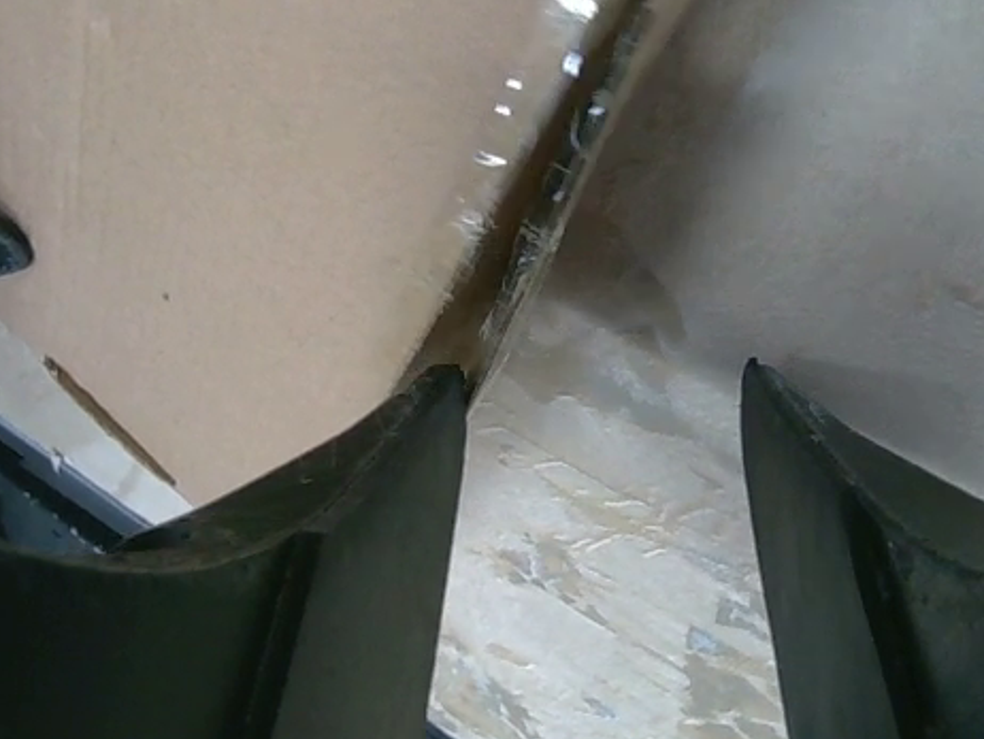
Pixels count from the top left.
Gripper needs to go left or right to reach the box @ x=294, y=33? Left, judging by the image.
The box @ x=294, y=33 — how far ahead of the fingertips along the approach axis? 0.023 m along the approach axis.
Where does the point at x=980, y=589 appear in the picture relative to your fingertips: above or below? In the picture, the point at x=980, y=589 is below the fingertips.
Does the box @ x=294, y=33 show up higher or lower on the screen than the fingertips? In the image, the box @ x=294, y=33 appears higher than the fingertips.
